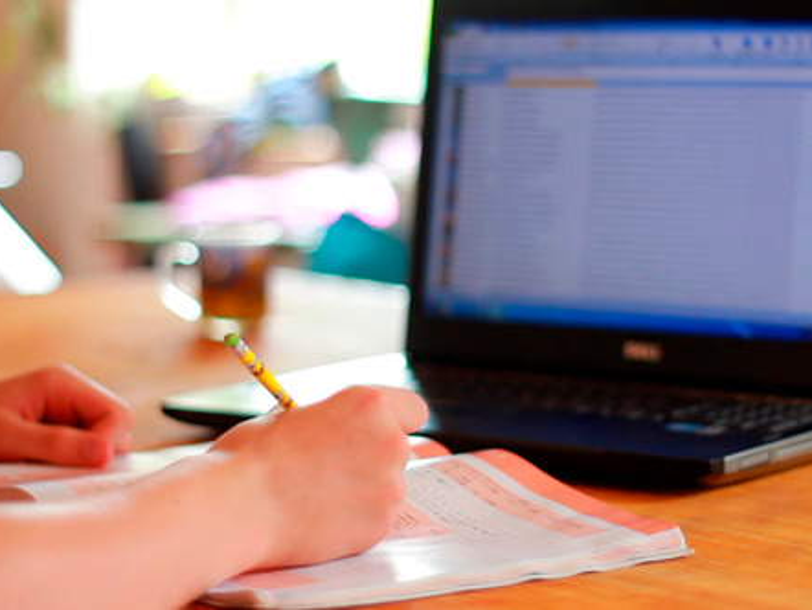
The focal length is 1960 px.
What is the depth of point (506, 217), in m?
1.47
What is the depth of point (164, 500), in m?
0.97
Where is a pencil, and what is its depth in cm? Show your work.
Location: (259, 370)
Edges: (228, 335), (291, 406)
Apparent size = √((291 − 228)² + (406 − 335)²) = 95 px
Physical size ≈ 5.2 cm
Depth = focal length × physical size ÷ apparent size = 1960 × 5.2 ÷ 95 = 107.3 cm
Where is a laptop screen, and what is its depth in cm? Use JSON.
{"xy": [675, 175], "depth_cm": 140.8}
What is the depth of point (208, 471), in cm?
99.5
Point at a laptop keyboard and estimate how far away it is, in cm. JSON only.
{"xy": [625, 399], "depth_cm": 133.5}
